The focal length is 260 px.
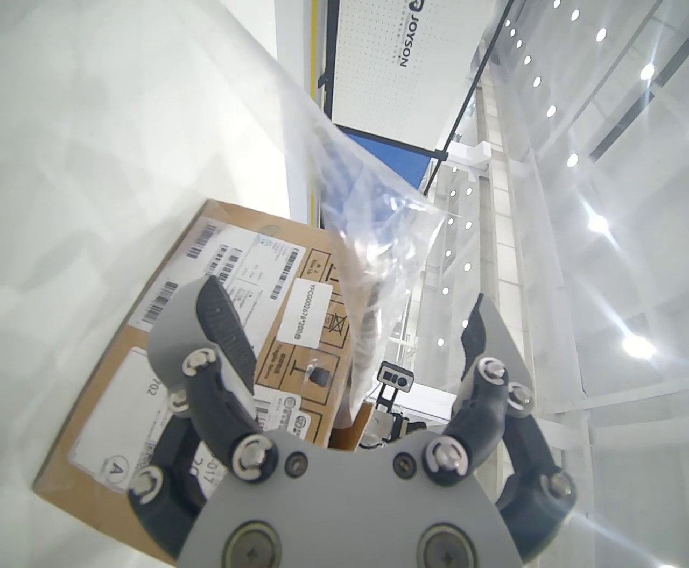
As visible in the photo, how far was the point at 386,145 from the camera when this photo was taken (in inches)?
89.14

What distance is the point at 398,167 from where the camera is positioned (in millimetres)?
2398

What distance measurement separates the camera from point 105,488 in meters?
0.135

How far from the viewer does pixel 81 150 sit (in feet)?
0.383

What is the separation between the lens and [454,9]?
1.421 m

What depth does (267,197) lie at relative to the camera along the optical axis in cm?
33.1

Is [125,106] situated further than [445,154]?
No

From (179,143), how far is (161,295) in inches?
4.33

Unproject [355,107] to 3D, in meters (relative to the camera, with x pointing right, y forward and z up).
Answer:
(0.029, 2.062, 1.445)

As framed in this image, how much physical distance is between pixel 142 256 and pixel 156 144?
76 millimetres

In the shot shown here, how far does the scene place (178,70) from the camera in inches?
5.96

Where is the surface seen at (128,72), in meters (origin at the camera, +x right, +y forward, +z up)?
(-0.119, 0.124, 0.112)

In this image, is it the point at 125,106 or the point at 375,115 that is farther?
the point at 375,115

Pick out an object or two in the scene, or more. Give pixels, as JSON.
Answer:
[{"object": "clear plastic bag", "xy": [377, 214]}]

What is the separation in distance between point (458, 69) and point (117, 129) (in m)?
2.244

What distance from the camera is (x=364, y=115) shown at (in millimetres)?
2098

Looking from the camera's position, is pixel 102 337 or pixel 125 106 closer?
pixel 125 106

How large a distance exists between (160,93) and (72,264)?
0.368ft
